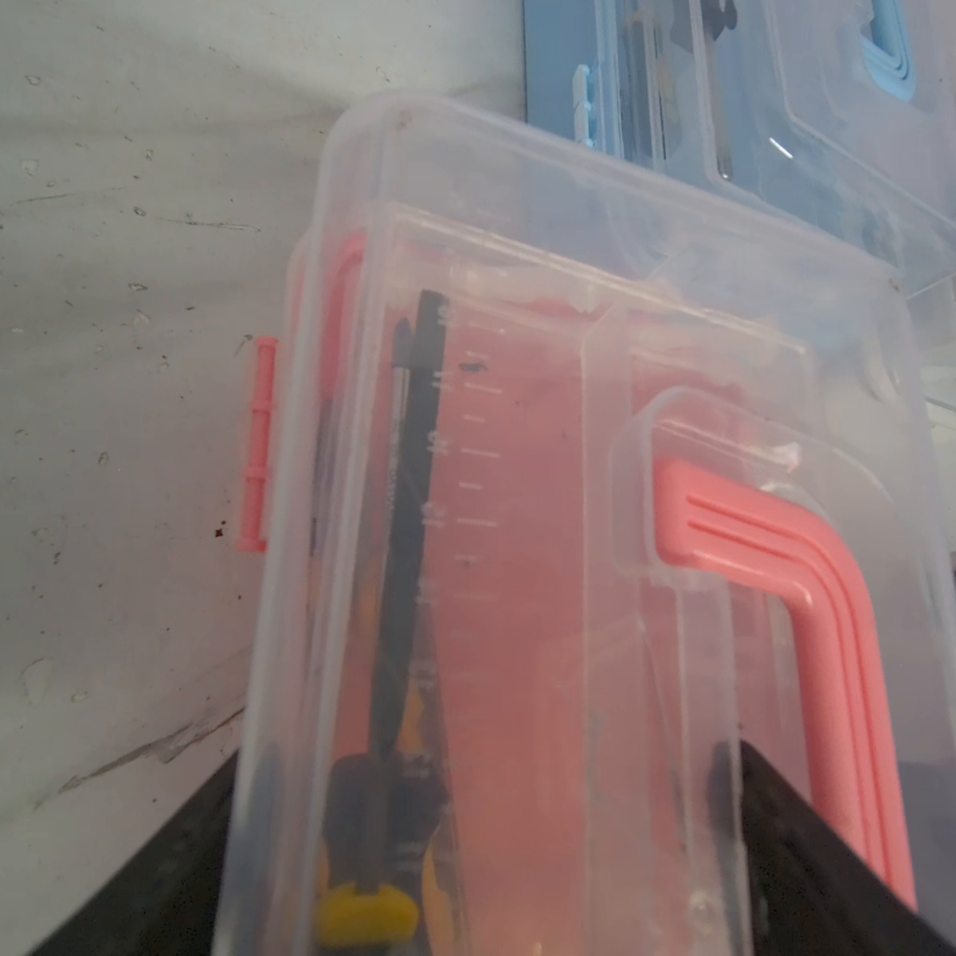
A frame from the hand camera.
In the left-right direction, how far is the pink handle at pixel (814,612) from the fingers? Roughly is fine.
right by 0.06 meters
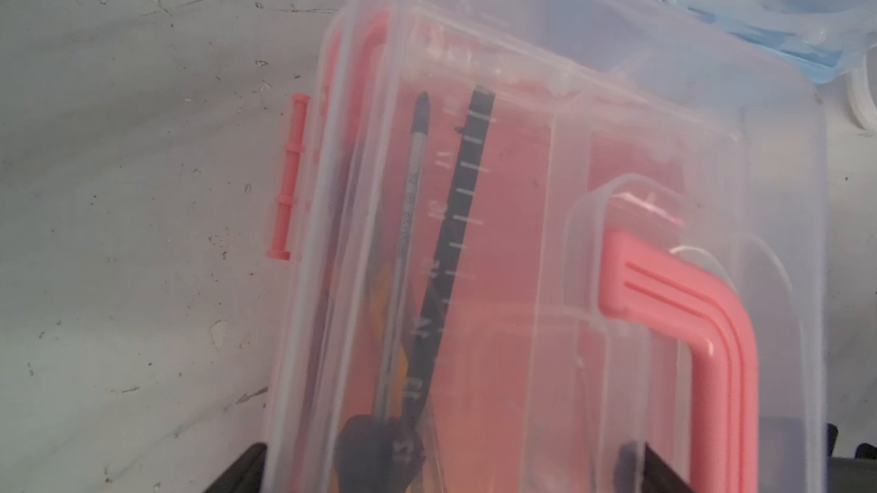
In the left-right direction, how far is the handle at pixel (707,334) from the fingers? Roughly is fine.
right by 0.06 meters
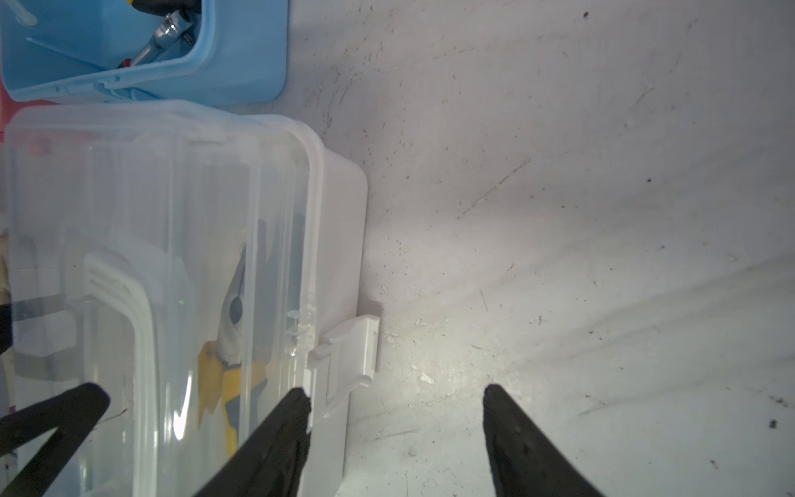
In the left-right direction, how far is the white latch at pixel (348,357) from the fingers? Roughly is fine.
left by 0.03 meters
